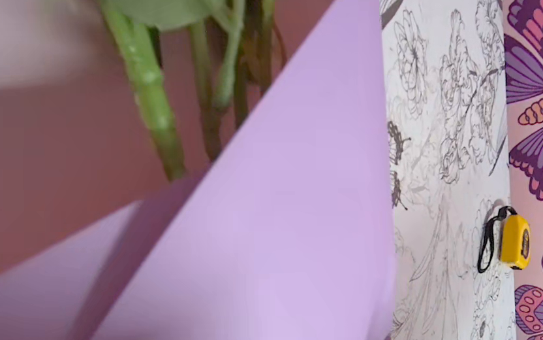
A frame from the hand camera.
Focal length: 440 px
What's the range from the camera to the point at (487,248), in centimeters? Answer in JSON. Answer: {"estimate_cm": 44.6}
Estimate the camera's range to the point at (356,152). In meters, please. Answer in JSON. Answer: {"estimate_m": 0.145}
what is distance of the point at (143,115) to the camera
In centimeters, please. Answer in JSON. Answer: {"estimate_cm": 10.8}
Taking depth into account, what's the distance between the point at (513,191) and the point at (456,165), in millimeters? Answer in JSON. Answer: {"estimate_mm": 296}
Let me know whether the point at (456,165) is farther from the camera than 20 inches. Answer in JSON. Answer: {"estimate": false}
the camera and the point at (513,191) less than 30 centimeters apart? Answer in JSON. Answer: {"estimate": false}
